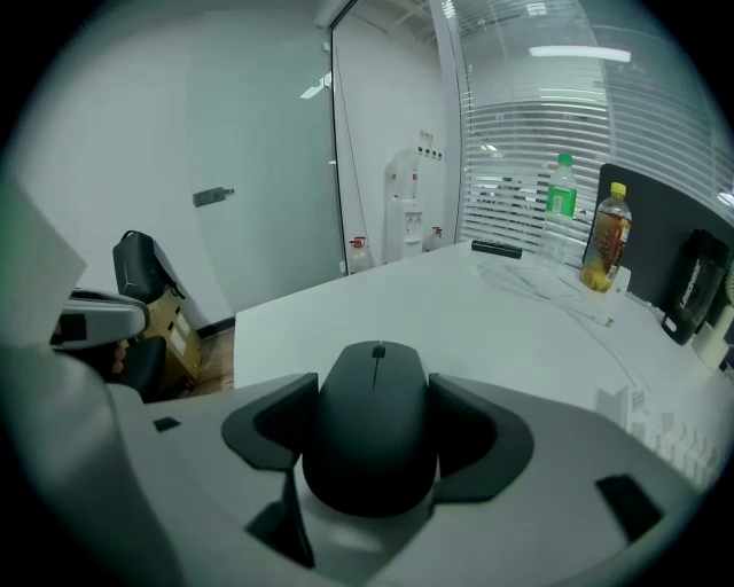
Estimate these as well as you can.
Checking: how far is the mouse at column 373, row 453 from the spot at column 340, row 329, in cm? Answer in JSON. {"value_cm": 11.1}
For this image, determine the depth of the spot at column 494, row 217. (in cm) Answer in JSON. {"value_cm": 42.1}
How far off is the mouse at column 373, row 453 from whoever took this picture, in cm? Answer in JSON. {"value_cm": 6.4}
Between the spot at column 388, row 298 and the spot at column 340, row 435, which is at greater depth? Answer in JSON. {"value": "spot at column 388, row 298"}
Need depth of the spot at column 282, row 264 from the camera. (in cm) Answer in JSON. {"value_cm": 106.2}
